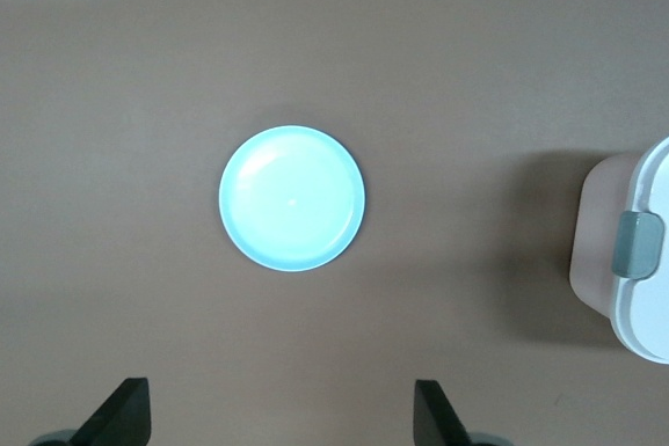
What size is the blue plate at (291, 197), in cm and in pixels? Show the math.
True size ≈ 19.0 cm
Edge pixels: (218, 198), (365, 198)
Apparent size = 365 − 218 = 147 px
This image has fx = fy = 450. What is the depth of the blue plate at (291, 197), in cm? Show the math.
Depth = focal length × true size / apparent size = 450 × 19.0 / 147 = 58.2 cm
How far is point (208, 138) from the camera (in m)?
0.585
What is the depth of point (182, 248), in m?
0.606
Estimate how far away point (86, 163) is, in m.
0.595
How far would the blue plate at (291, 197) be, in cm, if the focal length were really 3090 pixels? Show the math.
Depth = focal length × true size / apparent size = 3090 × 19.0 / 147 = 399.4 cm
